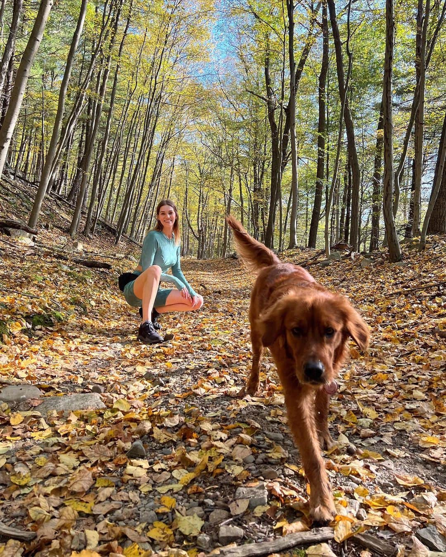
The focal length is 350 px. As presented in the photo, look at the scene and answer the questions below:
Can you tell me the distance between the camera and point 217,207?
39.3m

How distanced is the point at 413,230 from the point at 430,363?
779 centimetres

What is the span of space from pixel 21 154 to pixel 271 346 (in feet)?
110

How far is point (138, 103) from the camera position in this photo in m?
21.3

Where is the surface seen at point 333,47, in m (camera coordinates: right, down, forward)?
(5.10, -10.71, 16.38)

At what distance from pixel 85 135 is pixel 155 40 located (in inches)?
374

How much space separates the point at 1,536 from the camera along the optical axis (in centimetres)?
181

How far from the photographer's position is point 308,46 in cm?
1459

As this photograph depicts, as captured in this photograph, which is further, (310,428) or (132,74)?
(132,74)

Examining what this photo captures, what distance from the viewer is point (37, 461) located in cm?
246

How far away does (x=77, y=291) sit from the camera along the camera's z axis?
7.10m

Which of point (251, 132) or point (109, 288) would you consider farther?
point (251, 132)

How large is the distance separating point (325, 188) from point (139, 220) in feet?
68.5

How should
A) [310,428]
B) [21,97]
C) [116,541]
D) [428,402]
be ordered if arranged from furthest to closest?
1. [21,97]
2. [428,402]
3. [310,428]
4. [116,541]

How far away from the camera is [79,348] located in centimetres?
478

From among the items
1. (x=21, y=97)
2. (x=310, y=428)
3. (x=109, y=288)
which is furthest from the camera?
(x=109, y=288)

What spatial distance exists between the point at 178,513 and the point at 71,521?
580 mm

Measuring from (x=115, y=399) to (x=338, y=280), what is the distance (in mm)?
7646

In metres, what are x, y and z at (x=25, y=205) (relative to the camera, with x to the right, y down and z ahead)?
(-8.38, -3.11, 14.98)

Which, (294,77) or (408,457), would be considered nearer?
(408,457)

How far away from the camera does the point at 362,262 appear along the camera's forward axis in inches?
401

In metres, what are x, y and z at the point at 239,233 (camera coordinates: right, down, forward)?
(0.21, -0.58, 4.55)

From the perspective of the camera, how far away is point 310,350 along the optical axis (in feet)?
7.30
